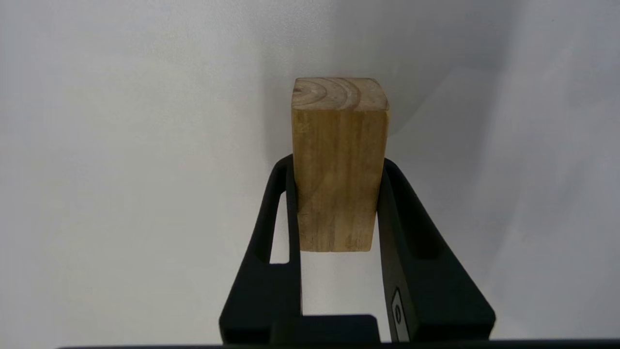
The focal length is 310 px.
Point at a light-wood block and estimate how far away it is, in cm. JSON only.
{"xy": [339, 165], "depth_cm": 10.3}
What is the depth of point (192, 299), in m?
0.21
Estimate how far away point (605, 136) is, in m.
0.12
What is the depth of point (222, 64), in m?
0.12
